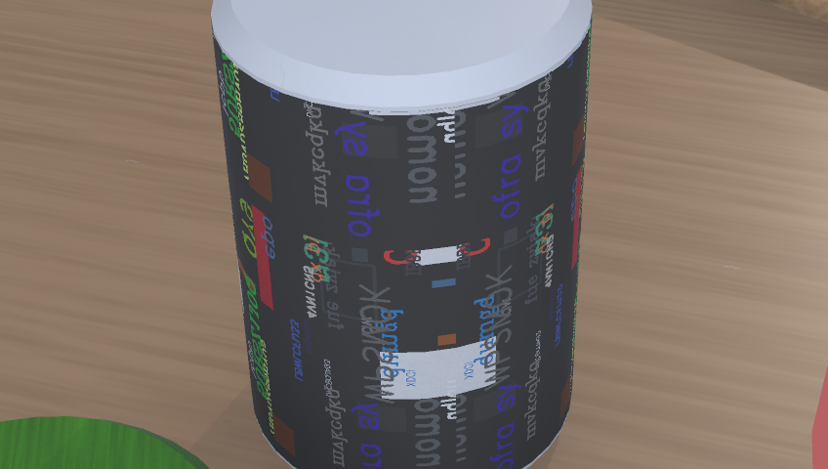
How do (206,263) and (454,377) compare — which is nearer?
(454,377)

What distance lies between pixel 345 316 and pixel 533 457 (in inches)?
2.52

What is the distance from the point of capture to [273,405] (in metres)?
0.36

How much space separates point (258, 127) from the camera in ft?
1.01

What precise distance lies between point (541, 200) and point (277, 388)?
7.4cm

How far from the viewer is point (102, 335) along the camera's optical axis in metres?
0.41

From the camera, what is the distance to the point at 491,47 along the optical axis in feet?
0.99

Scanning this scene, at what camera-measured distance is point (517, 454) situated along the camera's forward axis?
0.36m

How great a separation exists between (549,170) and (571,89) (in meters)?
0.02

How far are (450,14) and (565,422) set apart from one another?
11.3cm

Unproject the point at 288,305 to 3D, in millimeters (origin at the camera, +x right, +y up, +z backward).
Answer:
(-25, -14, -333)

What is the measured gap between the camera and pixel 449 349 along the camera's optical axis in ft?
1.08

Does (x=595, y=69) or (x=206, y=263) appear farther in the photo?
(x=595, y=69)

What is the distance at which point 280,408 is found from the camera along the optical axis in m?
0.36

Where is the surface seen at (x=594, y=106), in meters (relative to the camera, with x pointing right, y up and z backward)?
(0.053, 0.037, -0.482)

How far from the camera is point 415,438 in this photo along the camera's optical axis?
0.34 m

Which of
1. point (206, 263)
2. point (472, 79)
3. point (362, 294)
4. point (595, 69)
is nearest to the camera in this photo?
point (472, 79)

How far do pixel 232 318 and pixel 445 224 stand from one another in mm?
115

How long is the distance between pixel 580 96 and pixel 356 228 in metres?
0.05

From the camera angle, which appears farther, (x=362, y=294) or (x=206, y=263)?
(x=206, y=263)

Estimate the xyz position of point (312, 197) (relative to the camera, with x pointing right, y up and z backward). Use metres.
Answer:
(-0.019, 0.007, -0.310)

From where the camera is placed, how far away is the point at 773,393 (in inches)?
15.20

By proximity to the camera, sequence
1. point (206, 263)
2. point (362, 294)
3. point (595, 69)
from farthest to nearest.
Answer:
point (595, 69) > point (206, 263) > point (362, 294)
